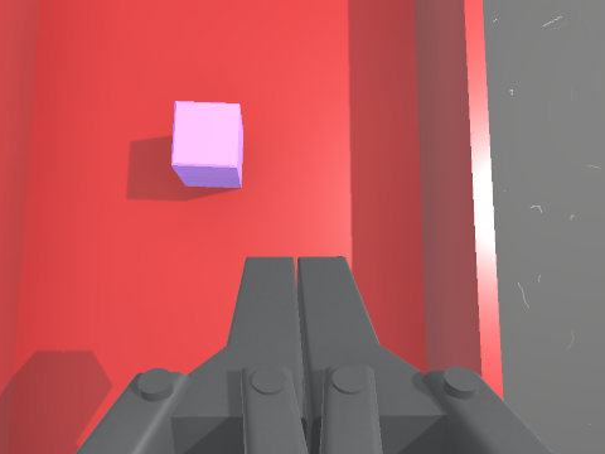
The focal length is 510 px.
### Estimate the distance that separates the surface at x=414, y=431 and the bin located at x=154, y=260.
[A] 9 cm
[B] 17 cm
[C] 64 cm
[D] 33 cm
B

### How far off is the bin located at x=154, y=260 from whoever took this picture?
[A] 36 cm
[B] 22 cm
B

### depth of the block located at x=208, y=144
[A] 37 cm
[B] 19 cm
B

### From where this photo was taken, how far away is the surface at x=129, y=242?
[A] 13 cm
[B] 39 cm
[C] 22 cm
C

